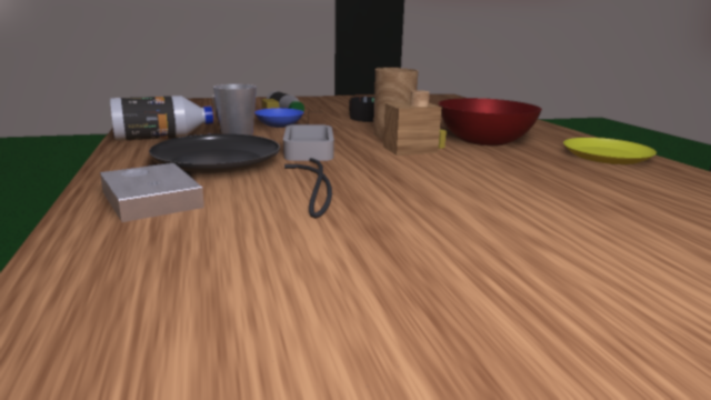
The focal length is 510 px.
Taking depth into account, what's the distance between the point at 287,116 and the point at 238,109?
209 mm

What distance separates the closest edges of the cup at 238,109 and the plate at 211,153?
20 mm

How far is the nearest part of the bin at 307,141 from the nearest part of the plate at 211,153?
7 mm

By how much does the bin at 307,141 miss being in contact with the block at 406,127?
83 mm

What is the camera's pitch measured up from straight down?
70 deg

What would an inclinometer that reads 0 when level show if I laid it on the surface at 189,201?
90 deg

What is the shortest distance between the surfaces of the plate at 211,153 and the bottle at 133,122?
64 mm

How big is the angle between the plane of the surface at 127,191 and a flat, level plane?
0 deg

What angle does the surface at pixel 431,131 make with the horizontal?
90 deg

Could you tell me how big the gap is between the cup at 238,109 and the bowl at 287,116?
72 mm

